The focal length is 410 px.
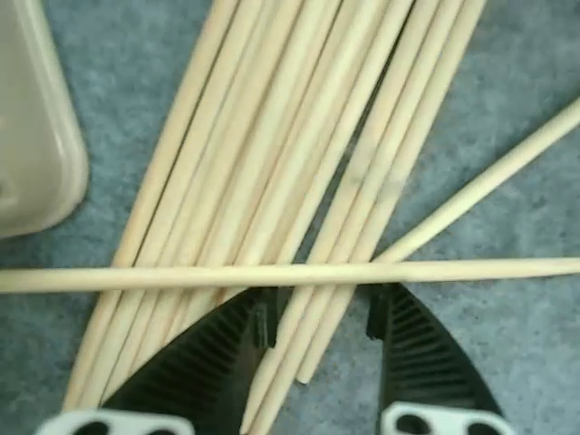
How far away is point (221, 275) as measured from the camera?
117 mm

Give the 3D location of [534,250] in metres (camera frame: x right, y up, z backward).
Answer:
(0.072, -0.010, -0.126)

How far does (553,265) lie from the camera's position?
0.124 m

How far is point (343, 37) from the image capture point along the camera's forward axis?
111 millimetres

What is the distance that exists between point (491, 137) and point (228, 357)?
3.71 inches

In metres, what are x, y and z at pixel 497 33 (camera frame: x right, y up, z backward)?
(0.054, 0.051, -0.113)

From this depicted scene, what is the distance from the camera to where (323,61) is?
0.371 ft

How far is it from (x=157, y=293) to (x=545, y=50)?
131 mm

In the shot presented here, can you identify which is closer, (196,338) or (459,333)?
(196,338)

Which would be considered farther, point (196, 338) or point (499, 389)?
point (499, 389)

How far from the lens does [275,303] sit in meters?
0.123

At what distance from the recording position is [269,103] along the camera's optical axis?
0.369 feet

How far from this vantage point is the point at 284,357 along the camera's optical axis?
0.422 feet

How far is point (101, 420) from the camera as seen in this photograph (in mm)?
74

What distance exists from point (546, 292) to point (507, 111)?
0.058 m

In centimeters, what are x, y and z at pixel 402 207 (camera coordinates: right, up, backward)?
(3.1, 0.3, -12.2)

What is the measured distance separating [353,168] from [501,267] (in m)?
0.052

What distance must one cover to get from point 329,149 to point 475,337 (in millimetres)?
76

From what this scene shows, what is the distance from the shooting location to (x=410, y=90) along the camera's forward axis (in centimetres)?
11.5

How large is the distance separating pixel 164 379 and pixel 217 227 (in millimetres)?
45
